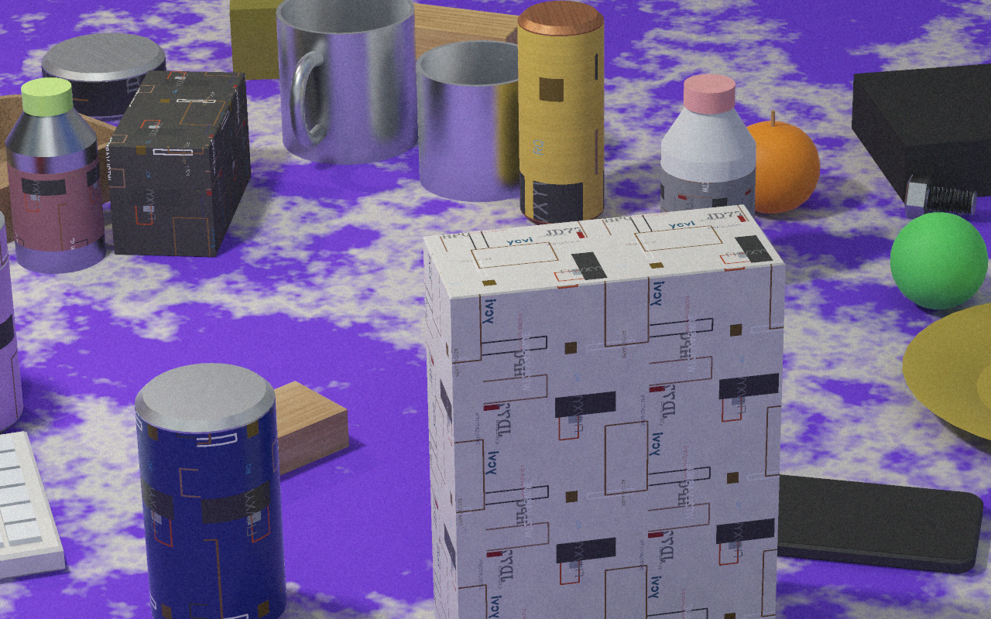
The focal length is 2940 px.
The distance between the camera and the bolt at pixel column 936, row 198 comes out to 6 feet.
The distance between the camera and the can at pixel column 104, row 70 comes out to 7 feet.
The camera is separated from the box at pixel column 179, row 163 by 6 feet.
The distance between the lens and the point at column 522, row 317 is 4 feet.
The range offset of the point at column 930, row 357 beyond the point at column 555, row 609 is 1 foot.
